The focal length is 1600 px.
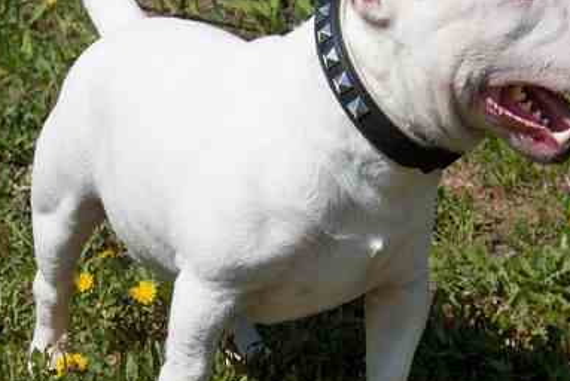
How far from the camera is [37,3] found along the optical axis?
5.78m

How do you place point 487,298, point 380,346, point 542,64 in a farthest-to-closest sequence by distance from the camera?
point 487,298 → point 380,346 → point 542,64

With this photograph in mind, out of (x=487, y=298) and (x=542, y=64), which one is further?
(x=487, y=298)

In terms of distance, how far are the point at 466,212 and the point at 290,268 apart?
148 cm

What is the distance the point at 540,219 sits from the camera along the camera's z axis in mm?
4429

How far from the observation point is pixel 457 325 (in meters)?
3.90

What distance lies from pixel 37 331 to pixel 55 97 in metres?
1.49

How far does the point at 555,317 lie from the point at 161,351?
97 cm

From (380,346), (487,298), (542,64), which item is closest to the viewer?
(542,64)

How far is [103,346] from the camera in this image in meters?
3.82

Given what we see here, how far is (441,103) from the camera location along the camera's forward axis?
2823 millimetres

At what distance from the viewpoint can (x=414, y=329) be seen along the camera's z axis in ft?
10.9

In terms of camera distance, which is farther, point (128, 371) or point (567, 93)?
point (128, 371)

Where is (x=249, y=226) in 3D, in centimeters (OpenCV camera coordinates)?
(-7, 7, 299)

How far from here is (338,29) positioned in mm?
2907

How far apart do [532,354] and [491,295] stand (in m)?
0.33

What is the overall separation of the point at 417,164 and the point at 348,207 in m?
0.15

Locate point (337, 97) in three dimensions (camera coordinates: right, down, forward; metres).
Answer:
(0.09, -0.17, 2.89)

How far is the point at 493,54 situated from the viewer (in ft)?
9.27

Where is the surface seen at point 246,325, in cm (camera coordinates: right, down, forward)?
(-10, 33, 394)

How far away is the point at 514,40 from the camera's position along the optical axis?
9.30 ft

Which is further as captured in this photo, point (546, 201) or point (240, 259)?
point (546, 201)

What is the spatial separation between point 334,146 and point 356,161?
0.05 m
